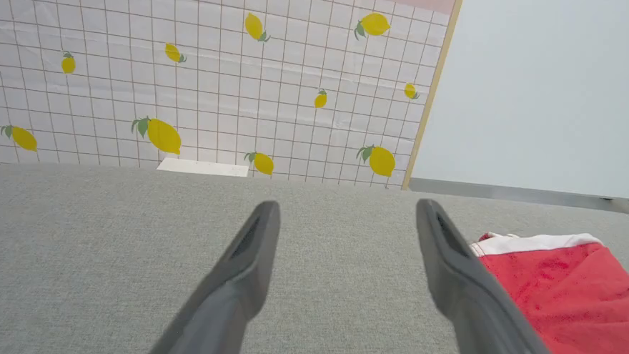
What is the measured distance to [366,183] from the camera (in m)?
0.994

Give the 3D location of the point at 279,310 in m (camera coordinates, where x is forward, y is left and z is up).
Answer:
(0.257, 0.026, -0.099)

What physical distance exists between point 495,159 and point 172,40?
3.441 ft

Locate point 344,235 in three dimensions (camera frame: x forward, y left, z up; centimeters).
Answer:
(35.5, -3.1, -6.0)

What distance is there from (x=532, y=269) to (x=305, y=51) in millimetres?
708

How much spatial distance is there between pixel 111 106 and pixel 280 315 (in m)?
0.813

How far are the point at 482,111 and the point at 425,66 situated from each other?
33.5cm

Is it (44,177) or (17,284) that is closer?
(17,284)

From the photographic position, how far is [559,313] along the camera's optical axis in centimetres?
24.6

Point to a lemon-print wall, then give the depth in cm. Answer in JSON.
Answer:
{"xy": [163, 71], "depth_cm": 83.6}

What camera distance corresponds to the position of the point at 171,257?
29.2 centimetres

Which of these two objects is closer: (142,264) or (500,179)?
(142,264)

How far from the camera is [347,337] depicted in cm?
24.3

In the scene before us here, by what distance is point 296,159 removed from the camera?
966mm

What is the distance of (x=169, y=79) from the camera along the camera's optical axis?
2.770 feet

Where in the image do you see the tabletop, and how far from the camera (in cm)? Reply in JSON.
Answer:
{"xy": [20, 285], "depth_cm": 25.0}

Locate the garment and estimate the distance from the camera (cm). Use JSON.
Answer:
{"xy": [585, 313], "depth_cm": 24.3}

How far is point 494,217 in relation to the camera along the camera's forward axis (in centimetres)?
44.9

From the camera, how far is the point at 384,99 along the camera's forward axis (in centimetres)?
90.7

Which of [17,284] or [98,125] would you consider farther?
[98,125]
